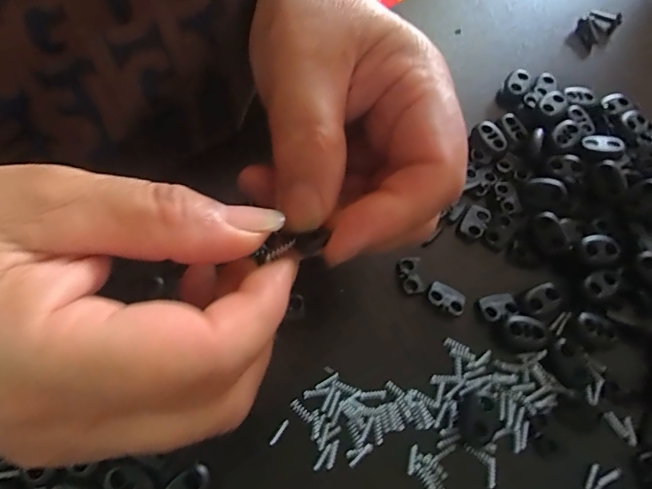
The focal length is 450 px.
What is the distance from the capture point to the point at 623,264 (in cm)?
22.7

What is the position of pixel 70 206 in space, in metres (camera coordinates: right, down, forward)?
(-0.063, -0.009, 0.104)

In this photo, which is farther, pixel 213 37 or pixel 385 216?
pixel 213 37

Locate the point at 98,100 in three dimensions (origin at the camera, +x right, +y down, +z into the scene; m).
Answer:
(-0.089, -0.056, 0.167)

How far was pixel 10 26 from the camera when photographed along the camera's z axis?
13.8cm

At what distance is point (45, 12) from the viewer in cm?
14.1

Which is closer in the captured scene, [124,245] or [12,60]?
[124,245]

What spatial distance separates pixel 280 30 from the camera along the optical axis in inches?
5.87

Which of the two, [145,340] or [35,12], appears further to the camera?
[35,12]

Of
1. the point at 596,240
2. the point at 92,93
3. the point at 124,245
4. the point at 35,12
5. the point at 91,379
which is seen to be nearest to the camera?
the point at 91,379

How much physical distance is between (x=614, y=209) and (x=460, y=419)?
13.3 cm

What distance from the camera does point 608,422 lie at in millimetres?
206

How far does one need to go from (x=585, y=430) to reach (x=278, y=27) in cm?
20.7

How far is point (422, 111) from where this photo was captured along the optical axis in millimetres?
135

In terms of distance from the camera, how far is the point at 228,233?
117 millimetres

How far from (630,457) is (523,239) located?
103 mm

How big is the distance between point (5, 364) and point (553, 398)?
0.207 meters

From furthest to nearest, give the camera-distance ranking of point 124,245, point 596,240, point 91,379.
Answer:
point 596,240 → point 124,245 → point 91,379

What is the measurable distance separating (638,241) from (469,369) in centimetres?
10.9

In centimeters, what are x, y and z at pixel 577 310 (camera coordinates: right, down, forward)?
(11.6, 3.0, 21.7)

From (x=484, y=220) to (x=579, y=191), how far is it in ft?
0.163

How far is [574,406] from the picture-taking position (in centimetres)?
20.5

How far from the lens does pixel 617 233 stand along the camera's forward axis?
0.758 ft
